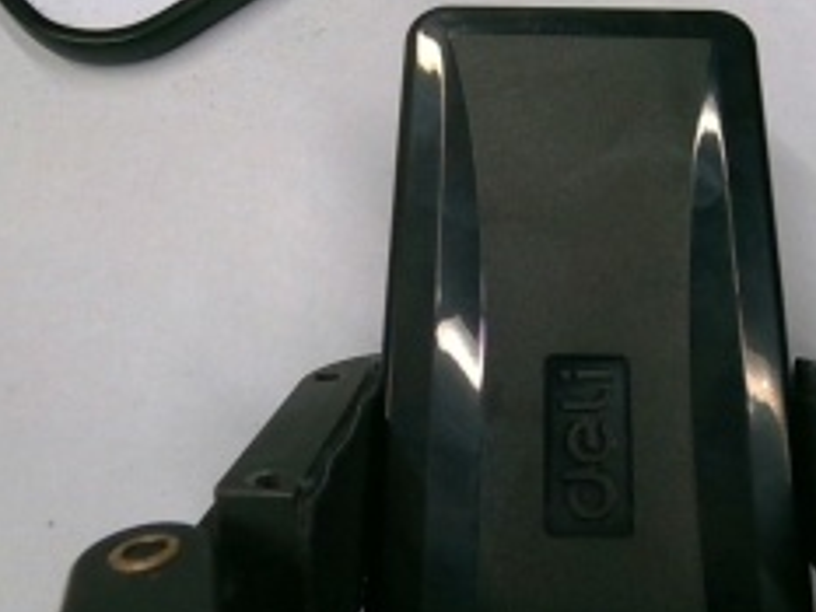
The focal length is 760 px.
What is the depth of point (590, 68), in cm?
8.9
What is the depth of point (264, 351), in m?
0.118
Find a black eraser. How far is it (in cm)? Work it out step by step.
Pixel: (583, 368)
Endpoints: (386, 391), (782, 391)
Span in the image = 782 - 386 = 396 px
Physical span ≈ 4.2 cm
Distance = focal length * physical span / span in the image = 760 * 4.2 / 396 = 8.1 cm
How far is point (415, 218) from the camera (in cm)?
8.5
